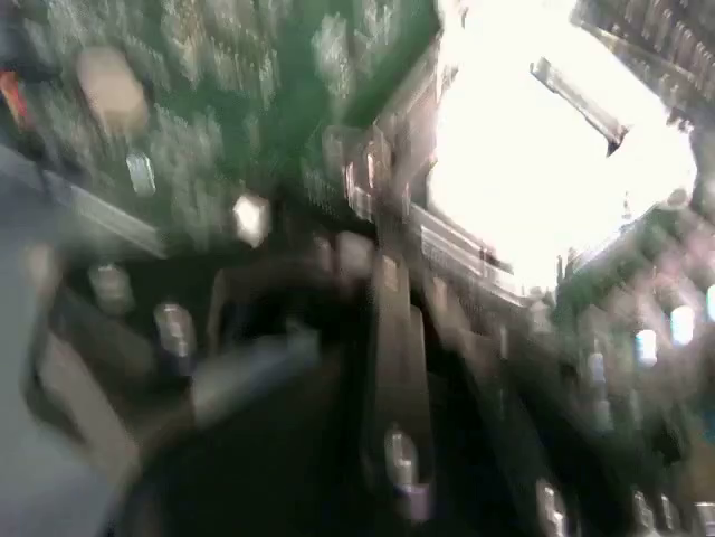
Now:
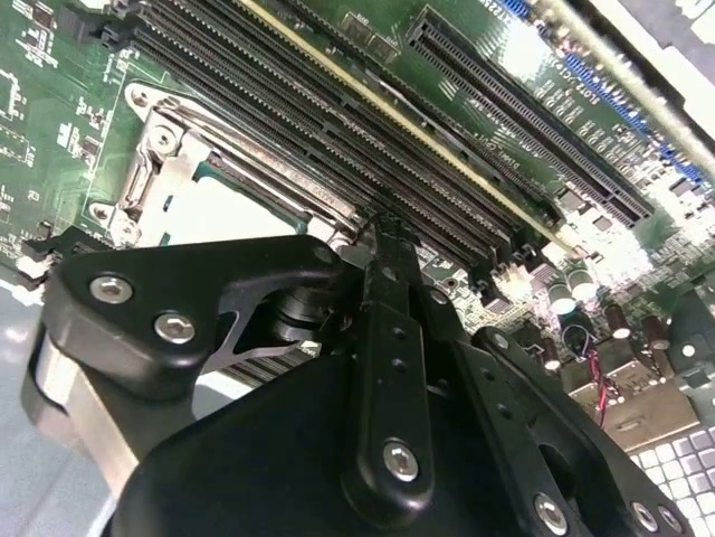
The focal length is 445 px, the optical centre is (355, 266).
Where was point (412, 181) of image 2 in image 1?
out of view
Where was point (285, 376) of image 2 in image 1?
on the gripper
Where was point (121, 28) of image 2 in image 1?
out of view
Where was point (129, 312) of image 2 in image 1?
on the gripper
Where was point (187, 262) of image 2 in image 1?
on the gripper
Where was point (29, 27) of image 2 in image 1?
out of view
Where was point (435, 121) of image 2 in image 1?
out of view
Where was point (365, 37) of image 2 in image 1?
out of view
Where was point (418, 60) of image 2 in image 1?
out of view
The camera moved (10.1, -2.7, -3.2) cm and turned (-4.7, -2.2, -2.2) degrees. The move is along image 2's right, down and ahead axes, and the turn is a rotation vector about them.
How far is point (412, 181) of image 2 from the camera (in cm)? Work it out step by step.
Match in image 1: out of view, so can't triangulate
Depth ≈ 14.5 cm
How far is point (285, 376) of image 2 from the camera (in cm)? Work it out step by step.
Match in image 1: it moves with the camera, so can't triangulate
Depth ≈ 7.7 cm
